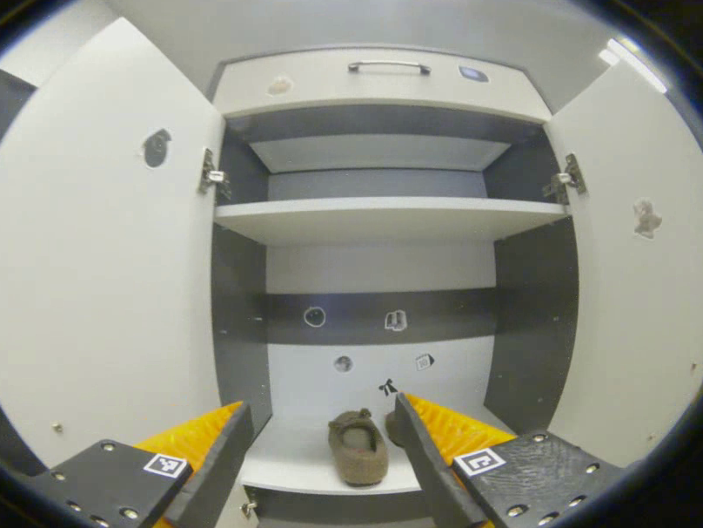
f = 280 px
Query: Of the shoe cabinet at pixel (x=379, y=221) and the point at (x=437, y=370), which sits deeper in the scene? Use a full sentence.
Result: Depth comparison of the shoe cabinet at pixel (x=379, y=221) and the point at (x=437, y=370): the farther is the point at (x=437, y=370).
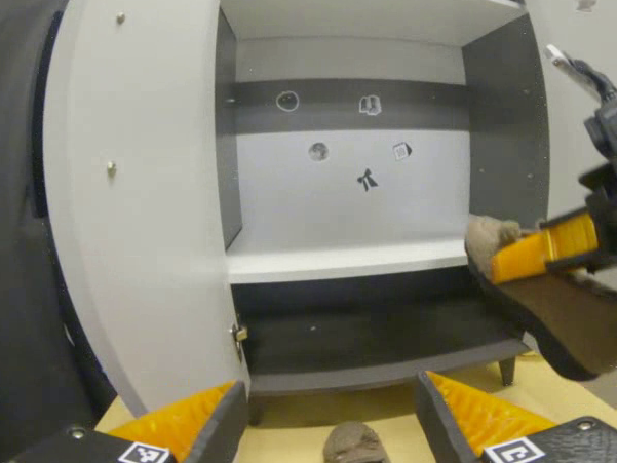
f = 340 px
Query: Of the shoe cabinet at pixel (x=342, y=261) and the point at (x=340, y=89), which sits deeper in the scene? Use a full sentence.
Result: Depth comparison of the shoe cabinet at pixel (x=342, y=261) and the point at (x=340, y=89): the farther is the point at (x=340, y=89).
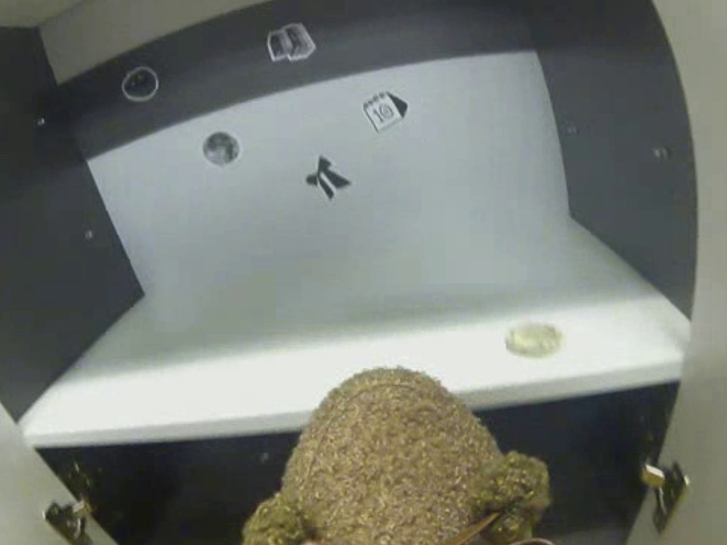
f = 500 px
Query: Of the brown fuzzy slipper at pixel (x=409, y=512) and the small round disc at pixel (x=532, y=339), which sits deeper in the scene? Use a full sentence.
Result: Depth comparison of the brown fuzzy slipper at pixel (x=409, y=512) and the small round disc at pixel (x=532, y=339): the farther is the small round disc.
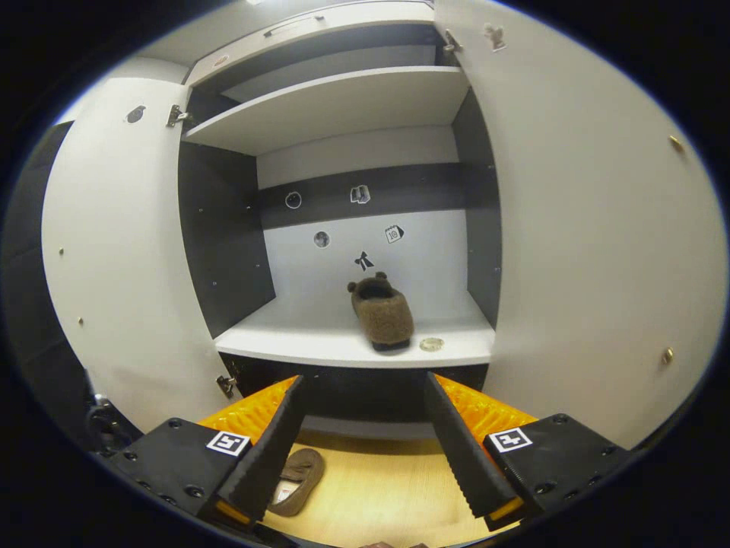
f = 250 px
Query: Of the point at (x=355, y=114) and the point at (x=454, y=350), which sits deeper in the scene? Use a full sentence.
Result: Depth comparison of the point at (x=355, y=114) and the point at (x=454, y=350): the farther is the point at (x=355, y=114).
